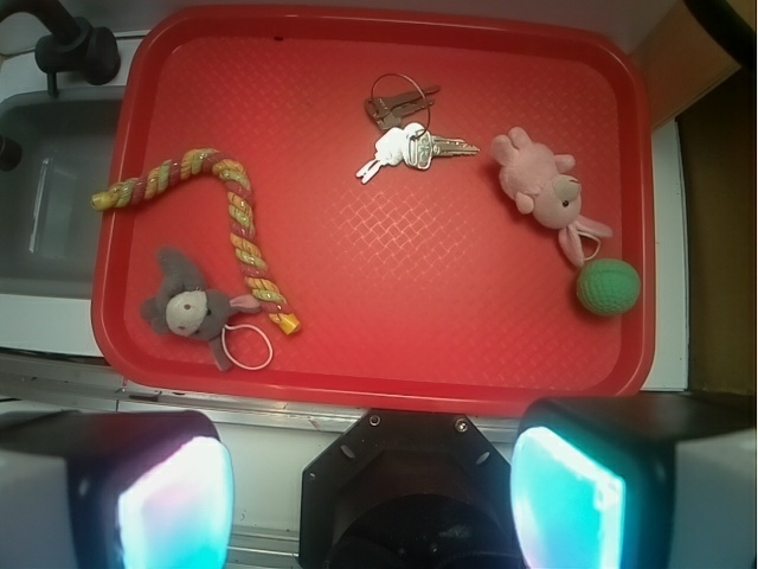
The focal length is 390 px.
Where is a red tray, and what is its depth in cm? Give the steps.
Location: (355, 357)
Endpoints: (163, 193), (652, 229)
Apparent size = sqrt((652 - 163)**2 + (229 - 193)**2) = 490 px
Actual size ~ 37.1 cm
Distance = focal length * actual size / apparent size = 390 * 37.1 / 490 = 29.5 cm
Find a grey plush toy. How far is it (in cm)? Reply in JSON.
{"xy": [184, 308], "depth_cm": 25.0}
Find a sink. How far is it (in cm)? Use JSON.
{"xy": [42, 189], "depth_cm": 31.3}
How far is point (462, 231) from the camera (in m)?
0.29
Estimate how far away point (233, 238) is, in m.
0.28
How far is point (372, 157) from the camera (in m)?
0.30
